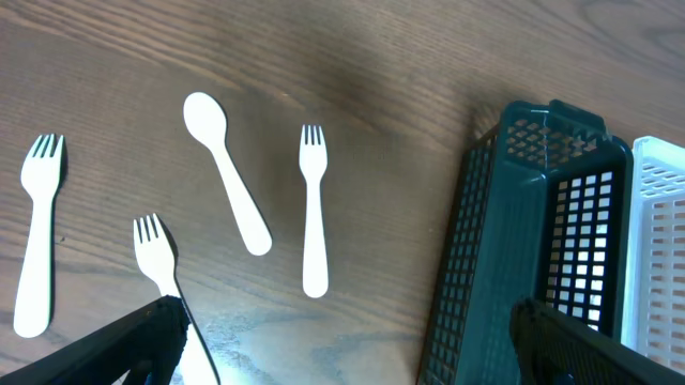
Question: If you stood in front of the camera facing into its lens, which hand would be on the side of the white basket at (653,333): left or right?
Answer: left

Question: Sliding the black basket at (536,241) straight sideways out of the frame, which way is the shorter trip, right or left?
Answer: right

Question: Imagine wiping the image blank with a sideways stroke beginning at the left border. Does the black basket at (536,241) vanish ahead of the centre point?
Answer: no

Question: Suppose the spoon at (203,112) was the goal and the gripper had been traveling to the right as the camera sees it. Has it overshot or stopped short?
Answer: overshot

